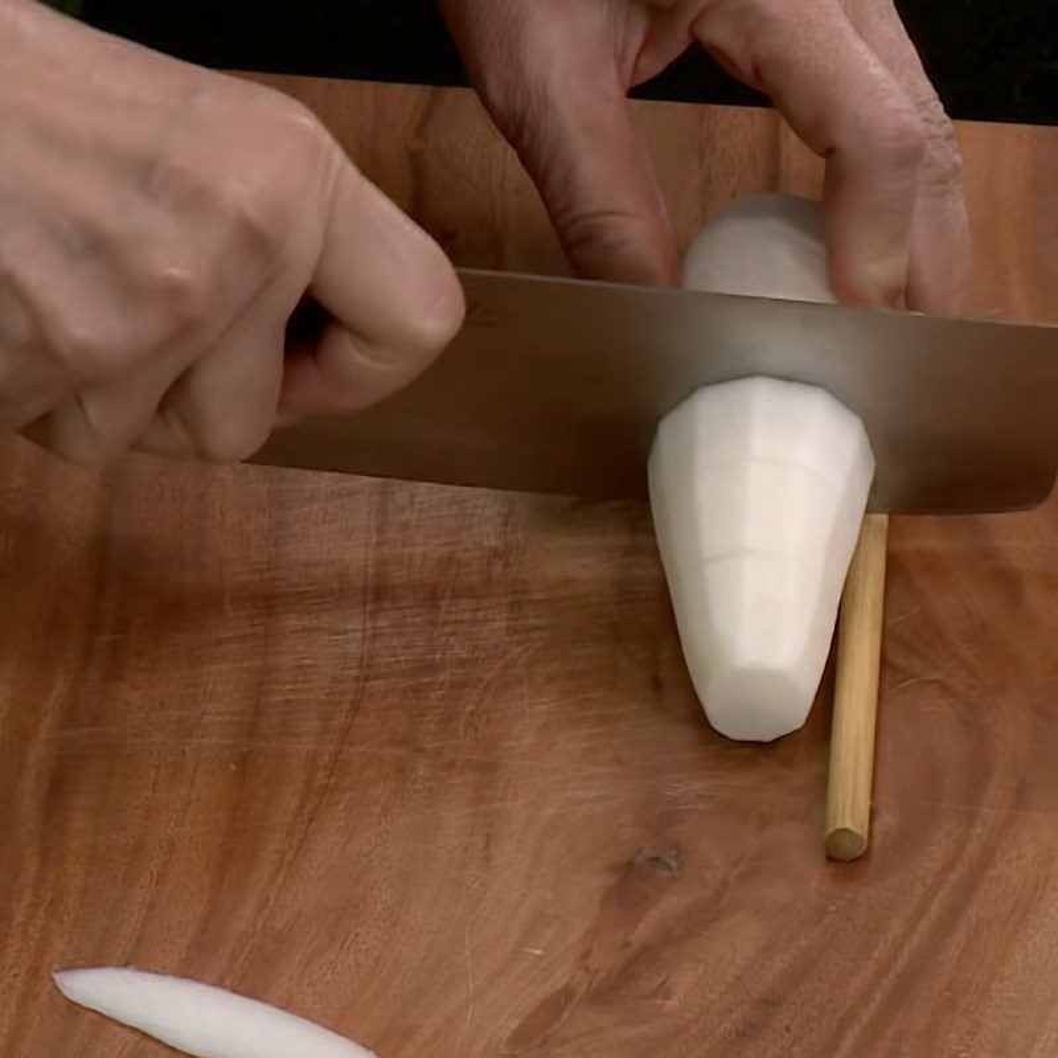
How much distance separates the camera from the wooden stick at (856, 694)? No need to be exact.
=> 48 cm
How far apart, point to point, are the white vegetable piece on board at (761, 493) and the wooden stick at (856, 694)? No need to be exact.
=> 4 cm
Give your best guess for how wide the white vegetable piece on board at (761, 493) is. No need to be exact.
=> 4 cm
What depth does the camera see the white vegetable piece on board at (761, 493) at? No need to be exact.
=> 47 cm
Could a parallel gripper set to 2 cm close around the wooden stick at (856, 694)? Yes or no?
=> Yes
